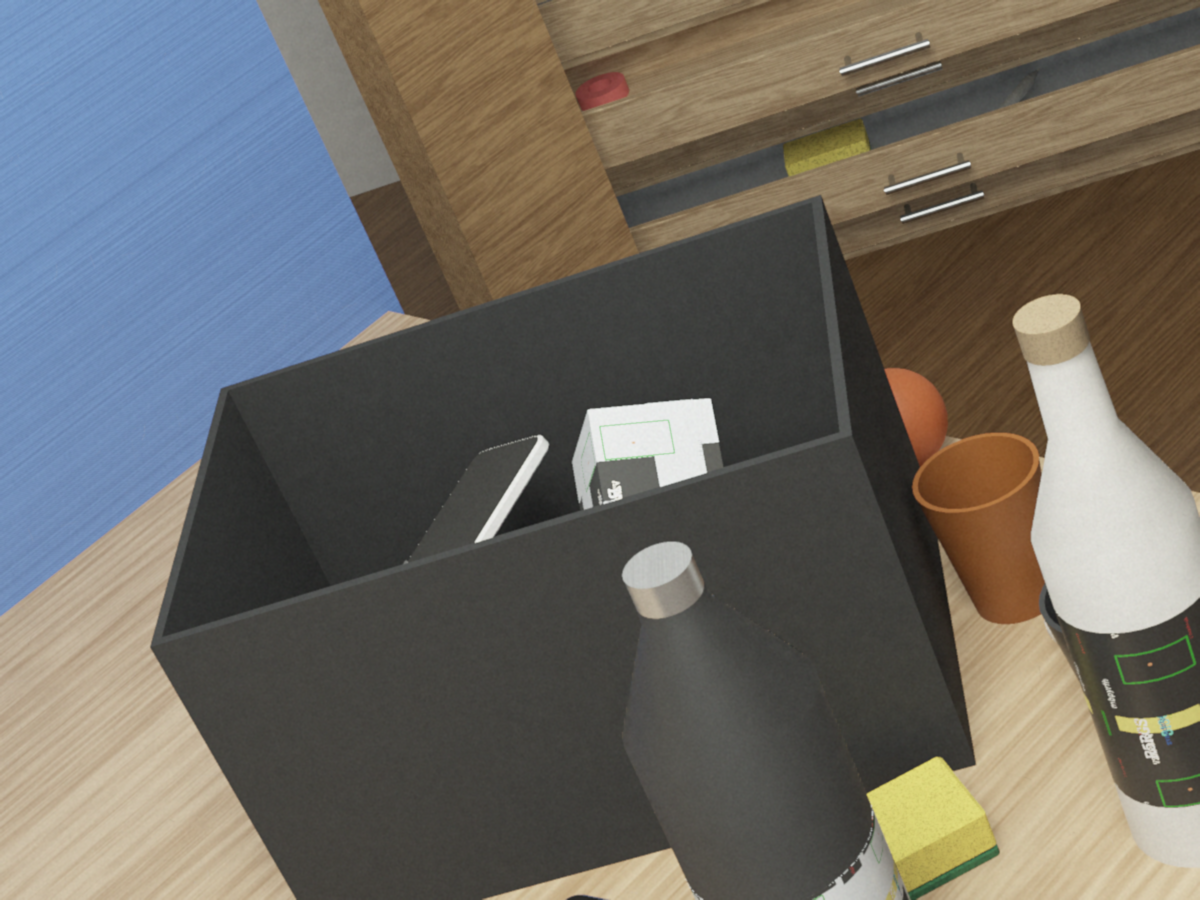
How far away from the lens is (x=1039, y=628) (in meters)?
1.43

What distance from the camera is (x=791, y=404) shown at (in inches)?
60.32

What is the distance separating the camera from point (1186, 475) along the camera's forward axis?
8.569ft

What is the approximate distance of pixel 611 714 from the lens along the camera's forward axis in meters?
1.34

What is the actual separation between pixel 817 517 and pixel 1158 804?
0.705ft

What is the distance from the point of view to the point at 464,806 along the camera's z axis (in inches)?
54.09

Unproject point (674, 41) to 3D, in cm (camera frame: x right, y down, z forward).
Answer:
(9.3, -51.0, 318.3)

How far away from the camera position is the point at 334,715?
1.34 meters

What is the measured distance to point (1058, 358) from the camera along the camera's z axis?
1108mm

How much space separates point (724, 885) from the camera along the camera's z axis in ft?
3.56

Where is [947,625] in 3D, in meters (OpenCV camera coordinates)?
(0.195, 0.098, 1.428)

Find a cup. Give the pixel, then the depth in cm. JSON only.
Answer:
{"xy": [990, 529], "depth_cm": 139.4}

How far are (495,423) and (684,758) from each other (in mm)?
522

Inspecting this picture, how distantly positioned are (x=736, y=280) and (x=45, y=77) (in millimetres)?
606

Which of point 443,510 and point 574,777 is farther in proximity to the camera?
point 443,510

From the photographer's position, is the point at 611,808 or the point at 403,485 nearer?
the point at 611,808

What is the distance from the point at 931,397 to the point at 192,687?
50.5 centimetres
